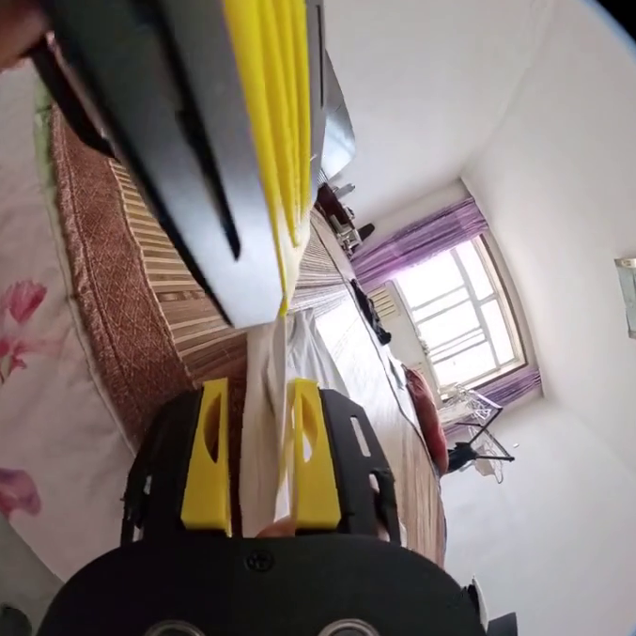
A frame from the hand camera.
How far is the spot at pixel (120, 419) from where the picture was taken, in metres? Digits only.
0.14
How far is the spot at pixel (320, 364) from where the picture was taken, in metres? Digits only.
0.53
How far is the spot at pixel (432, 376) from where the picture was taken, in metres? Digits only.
4.47
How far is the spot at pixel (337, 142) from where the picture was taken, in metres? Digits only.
1.93
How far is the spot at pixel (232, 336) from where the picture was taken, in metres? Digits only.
0.29
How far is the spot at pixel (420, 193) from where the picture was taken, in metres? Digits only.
4.02
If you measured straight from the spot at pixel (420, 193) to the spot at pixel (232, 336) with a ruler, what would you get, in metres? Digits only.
4.62
